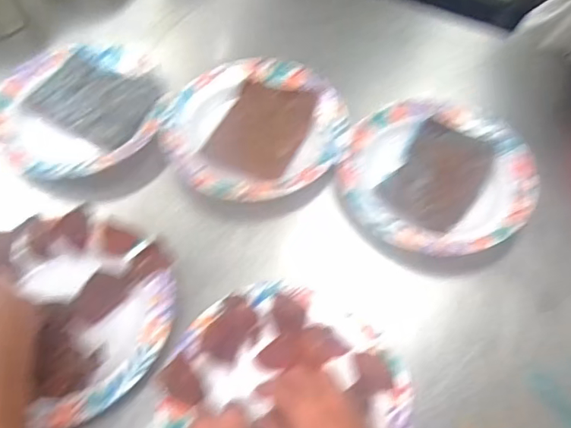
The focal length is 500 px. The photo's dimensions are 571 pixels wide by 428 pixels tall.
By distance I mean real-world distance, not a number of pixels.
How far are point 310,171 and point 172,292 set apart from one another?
0.237 metres

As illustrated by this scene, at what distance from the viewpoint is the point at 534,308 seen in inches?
23.12

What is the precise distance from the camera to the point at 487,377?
0.543 meters

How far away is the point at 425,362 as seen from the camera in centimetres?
55.8

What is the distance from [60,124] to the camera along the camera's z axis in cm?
74.1

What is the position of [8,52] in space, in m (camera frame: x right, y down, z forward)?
(-0.464, -0.270, 0.849)

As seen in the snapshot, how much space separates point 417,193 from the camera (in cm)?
65.3

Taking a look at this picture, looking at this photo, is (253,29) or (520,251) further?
(253,29)

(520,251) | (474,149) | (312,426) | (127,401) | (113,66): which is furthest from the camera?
(113,66)

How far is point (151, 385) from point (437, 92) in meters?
0.681

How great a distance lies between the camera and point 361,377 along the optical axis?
0.544 meters

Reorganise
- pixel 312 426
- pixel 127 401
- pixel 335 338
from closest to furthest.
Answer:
1. pixel 312 426
2. pixel 127 401
3. pixel 335 338

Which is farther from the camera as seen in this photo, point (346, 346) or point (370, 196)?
point (370, 196)

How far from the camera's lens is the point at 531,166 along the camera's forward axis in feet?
2.199

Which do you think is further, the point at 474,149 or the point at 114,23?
the point at 114,23

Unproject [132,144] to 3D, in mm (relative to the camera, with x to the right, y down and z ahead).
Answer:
(-209, -95, 687)

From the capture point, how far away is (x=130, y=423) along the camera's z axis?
502 mm

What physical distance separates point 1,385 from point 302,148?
45.7 centimetres

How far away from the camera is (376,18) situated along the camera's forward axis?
0.903m

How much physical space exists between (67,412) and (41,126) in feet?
1.385

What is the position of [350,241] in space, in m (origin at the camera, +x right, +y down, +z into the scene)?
(0.084, 0.036, 0.648)

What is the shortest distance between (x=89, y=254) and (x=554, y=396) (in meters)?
0.554

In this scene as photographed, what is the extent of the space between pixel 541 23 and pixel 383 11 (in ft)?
0.857
